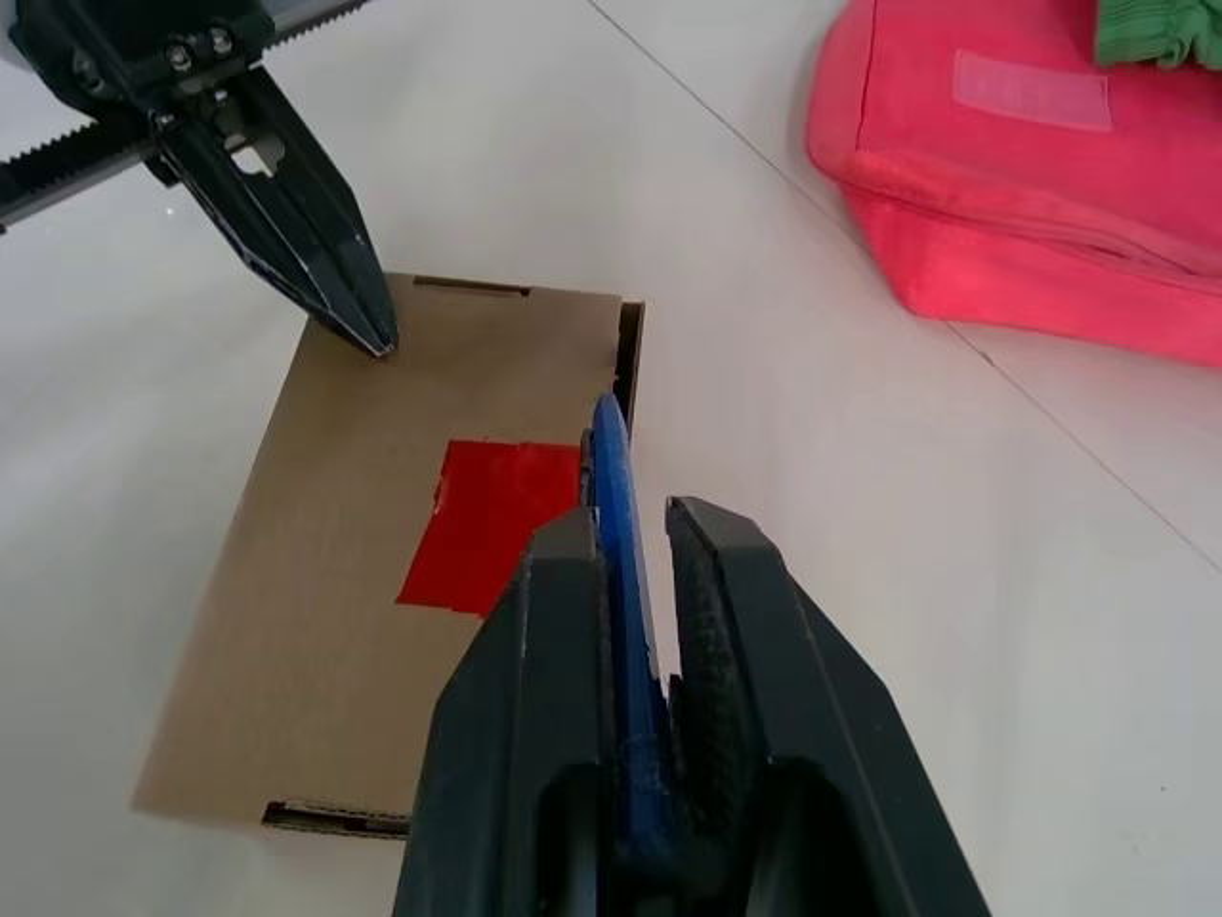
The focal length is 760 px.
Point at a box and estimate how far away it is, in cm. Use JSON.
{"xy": [312, 679], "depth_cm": 15.7}
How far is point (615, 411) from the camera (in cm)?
12.9
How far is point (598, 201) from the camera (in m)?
0.327
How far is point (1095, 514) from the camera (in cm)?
26.6
